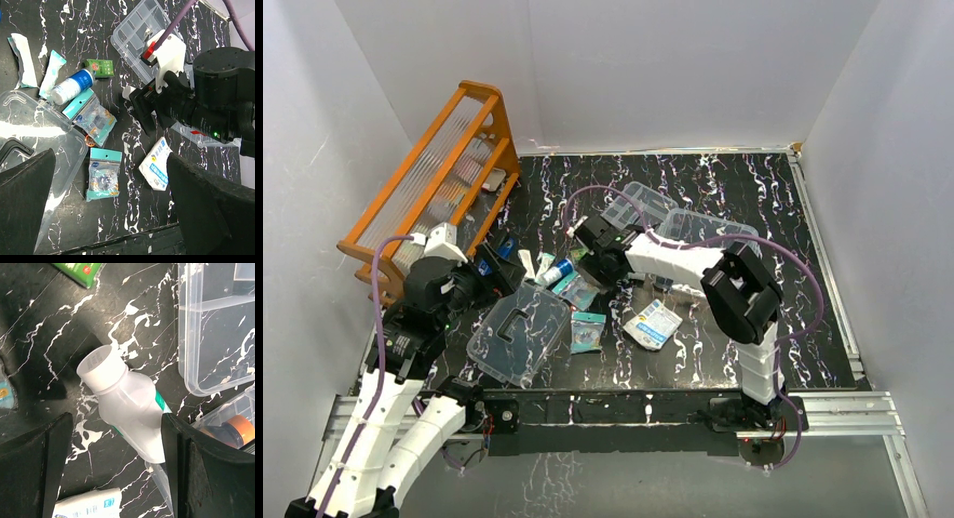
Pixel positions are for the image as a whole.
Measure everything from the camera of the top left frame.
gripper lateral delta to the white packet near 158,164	Right 108 mm.
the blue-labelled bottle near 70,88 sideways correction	Left 69 mm.
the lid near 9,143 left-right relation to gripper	Left.
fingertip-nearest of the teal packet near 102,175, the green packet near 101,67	The teal packet.
